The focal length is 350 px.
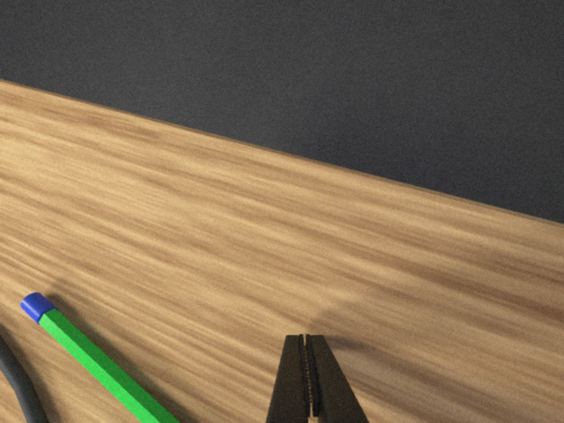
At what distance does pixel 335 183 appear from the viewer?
138mm

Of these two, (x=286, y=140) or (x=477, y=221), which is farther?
(x=286, y=140)

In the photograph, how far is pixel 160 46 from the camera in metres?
1.242

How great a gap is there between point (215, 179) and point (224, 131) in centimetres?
98.8

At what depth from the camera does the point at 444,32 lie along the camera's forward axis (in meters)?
0.973

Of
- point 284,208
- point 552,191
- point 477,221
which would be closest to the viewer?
point 477,221

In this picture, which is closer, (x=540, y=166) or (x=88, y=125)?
(x=88, y=125)

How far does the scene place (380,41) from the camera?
101.9 centimetres

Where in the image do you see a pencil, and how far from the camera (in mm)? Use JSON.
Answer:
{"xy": [95, 360], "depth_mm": 141}

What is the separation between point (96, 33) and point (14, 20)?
47.4 centimetres

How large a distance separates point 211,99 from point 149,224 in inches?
41.84

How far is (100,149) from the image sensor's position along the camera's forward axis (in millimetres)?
174

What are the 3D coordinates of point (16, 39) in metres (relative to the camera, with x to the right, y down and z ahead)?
(-1.114, -0.722, 1.464)

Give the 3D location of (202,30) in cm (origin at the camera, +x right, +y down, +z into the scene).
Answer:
(-27.5, -62.5, 120.6)

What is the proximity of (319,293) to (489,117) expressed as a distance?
96.2cm

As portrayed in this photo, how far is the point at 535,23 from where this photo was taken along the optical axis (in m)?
0.912

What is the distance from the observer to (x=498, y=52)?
0.922m

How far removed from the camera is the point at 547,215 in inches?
32.15
